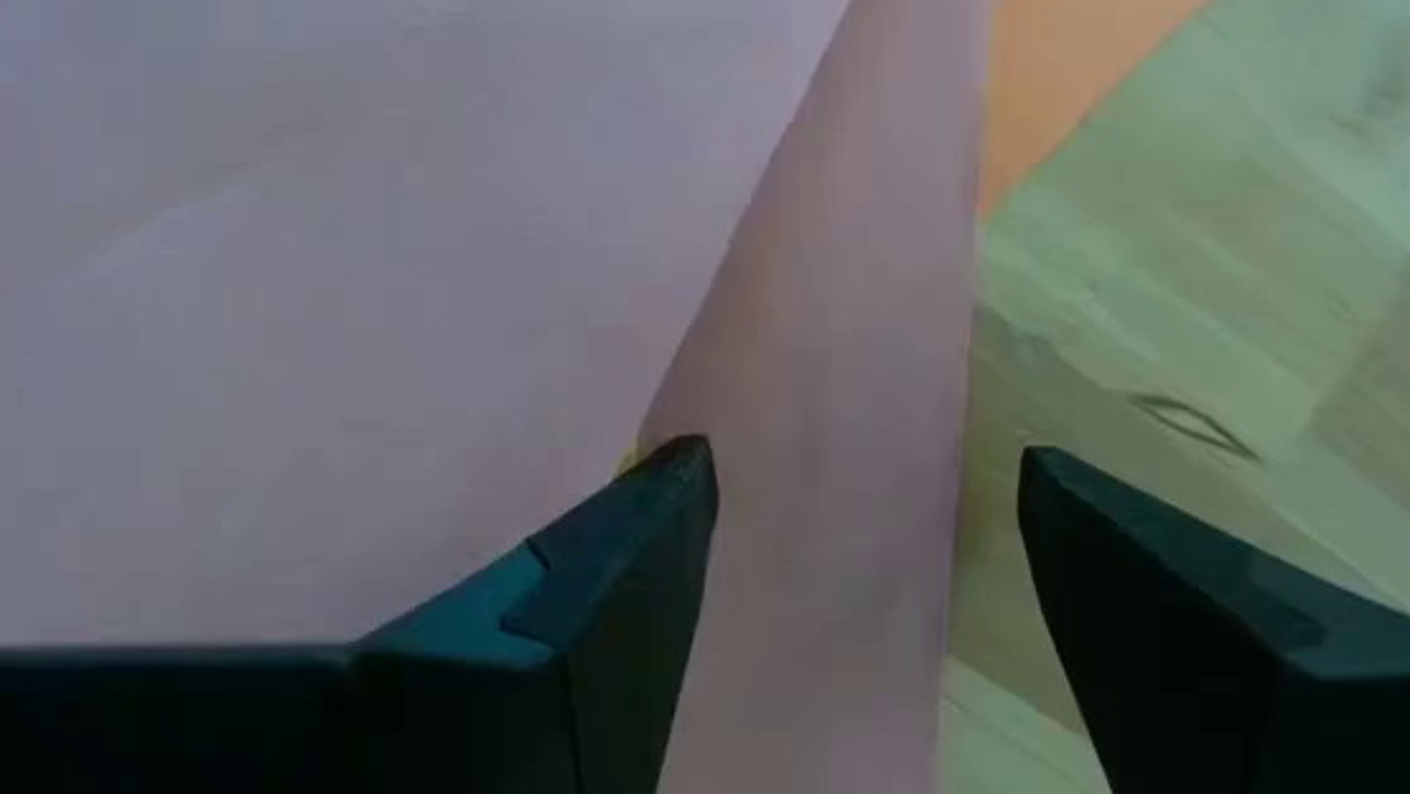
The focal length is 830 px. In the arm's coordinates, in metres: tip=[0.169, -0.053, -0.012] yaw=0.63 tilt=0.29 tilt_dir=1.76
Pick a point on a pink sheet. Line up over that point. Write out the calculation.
Pink sheet: pixel (360, 181)
Spot straight below the gripper: (866, 472)
Gap right in the picture ≈ -0.064 m
Gap up in the picture ≈ 0.038 m
Picture right, in the arm's axes = (cos(yaw), sin(yaw)) = (cos(0.63), sin(0.63)) = (0.808, 0.589)
Picture up, in the arm's axes = (-sin(yaw), cos(yaw)) = (-0.589, 0.808)
Move = gap right × picture right + gap up × picture up = -0.064 × (0.808, 0.589) + 0.038 × (-0.589, 0.808) = (-0.074, -0.007) m
New position = tip + move = (0.169, -0.053) + (-0.074, -0.007) = (0.095, -0.060) m
Distance to move = √((-0.074)² + (-0.007)²) = 0.074 m
Lined up already (within 0.02 m)? 0.074 ≥ 0.02, so no
